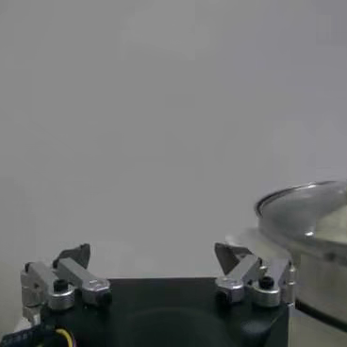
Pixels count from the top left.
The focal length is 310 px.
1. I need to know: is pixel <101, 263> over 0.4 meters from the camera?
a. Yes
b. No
a. Yes
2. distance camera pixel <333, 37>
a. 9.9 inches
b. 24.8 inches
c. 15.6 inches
b. 24.8 inches
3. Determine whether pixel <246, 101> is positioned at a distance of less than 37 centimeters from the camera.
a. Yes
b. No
b. No
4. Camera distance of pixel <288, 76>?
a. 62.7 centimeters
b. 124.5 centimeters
a. 62.7 centimeters
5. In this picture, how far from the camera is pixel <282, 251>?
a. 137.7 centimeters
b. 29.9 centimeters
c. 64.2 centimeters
b. 29.9 centimeters
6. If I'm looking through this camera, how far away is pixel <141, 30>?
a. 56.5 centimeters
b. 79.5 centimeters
a. 56.5 centimeters
